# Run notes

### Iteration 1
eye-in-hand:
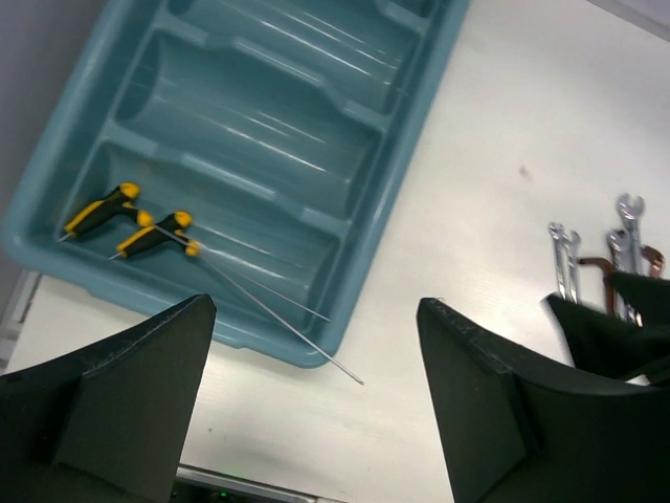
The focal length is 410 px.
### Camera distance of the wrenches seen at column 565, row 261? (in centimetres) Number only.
51.6

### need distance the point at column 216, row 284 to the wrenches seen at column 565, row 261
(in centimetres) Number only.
42.7

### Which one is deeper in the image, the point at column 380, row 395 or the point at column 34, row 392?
point at column 380, row 395


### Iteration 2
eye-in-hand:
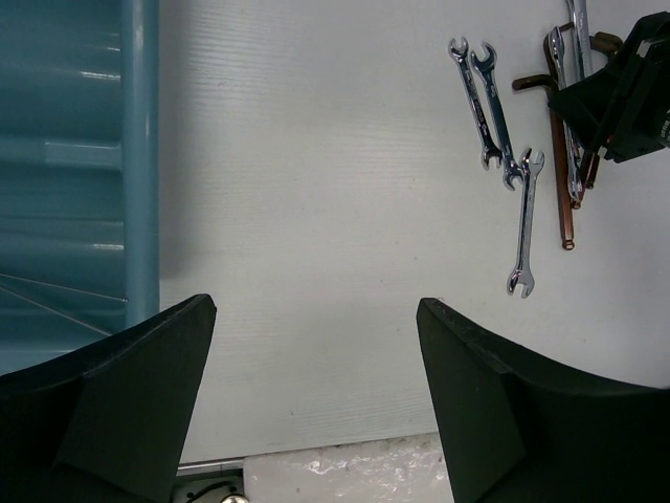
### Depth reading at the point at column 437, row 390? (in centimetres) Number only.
12.5

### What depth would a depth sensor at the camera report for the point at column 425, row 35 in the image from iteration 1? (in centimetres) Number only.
42.8

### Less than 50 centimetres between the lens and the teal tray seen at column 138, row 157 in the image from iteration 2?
Yes.


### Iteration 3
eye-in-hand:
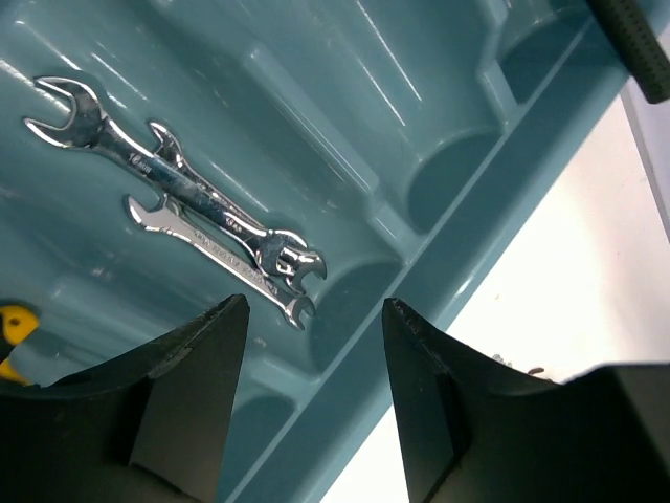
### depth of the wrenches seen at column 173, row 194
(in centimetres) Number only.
23.0

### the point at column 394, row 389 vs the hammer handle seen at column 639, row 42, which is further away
hammer handle seen at column 639, row 42

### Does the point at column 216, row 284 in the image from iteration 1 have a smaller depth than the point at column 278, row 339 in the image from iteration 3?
No.

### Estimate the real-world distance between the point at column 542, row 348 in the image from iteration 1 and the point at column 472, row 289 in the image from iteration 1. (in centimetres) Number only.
12.0


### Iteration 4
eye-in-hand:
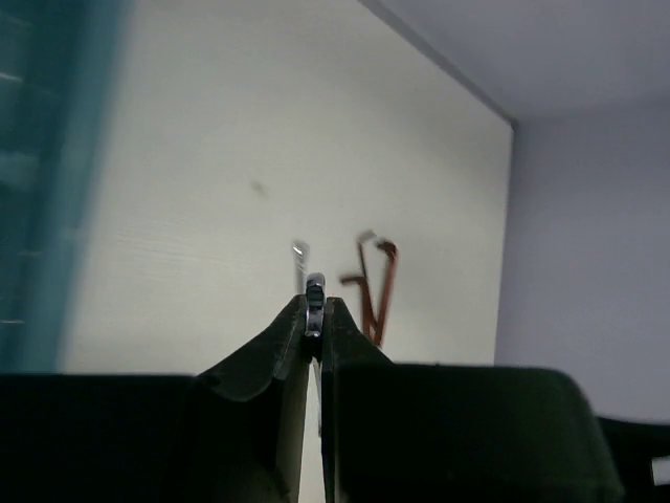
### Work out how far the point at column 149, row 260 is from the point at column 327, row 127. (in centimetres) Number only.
24.5

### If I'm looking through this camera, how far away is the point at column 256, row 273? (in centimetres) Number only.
40.6

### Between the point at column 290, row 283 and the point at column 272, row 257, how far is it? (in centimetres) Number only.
3.7

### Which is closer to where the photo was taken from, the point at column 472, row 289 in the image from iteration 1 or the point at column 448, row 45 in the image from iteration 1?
point at column 448, row 45 in the image from iteration 1

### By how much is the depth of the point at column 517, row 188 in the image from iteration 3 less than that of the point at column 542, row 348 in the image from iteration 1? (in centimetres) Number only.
24.1


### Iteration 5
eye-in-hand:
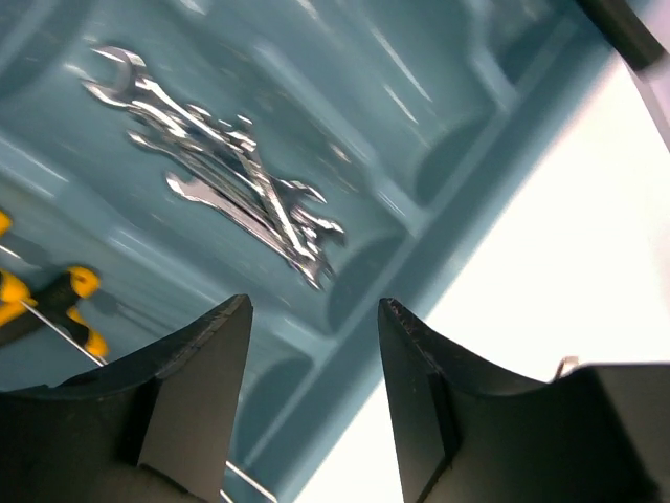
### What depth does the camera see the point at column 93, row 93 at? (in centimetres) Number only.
24.1

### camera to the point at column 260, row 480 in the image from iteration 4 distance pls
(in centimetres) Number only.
7.5

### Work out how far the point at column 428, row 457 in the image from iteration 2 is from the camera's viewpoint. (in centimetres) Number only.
44.0

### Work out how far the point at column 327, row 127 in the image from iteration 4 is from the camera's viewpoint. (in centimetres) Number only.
46.2

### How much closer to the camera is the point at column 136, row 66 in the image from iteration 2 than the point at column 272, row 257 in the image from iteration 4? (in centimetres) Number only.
18.7

